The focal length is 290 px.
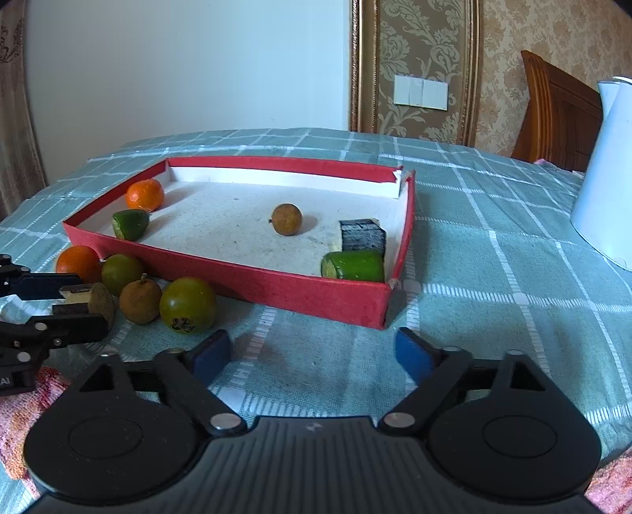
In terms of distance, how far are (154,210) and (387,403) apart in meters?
0.299

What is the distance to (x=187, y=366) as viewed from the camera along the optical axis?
91 mm

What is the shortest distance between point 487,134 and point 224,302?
1.047 meters

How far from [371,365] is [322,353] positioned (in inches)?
1.08

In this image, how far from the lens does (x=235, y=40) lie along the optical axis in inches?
26.48

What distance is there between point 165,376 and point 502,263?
25.5 centimetres

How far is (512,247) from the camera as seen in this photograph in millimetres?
238

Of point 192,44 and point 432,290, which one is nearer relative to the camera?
point 432,290

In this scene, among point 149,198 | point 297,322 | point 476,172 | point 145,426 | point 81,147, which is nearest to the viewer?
point 145,426

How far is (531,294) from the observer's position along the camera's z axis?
0.186 metres

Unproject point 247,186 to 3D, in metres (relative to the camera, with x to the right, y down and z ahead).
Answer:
(-0.078, -0.089, 0.331)

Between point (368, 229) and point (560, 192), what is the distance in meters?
0.463

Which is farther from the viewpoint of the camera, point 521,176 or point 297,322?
point 521,176

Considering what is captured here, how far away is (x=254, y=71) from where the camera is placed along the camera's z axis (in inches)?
29.11

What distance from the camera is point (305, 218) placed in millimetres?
271

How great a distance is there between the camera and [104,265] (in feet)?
0.561

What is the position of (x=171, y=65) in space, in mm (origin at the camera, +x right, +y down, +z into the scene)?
(-446, -619, 693)

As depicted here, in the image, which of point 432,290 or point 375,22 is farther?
point 375,22

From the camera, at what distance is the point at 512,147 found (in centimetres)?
85.6

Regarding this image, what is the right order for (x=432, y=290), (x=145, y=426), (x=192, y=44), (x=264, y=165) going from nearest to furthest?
1. (x=145, y=426)
2. (x=432, y=290)
3. (x=264, y=165)
4. (x=192, y=44)

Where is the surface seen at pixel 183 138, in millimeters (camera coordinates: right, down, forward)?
(-314, -301, 616)

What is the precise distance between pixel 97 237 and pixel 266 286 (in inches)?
6.29

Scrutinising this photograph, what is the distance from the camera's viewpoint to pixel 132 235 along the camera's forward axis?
0.235 meters
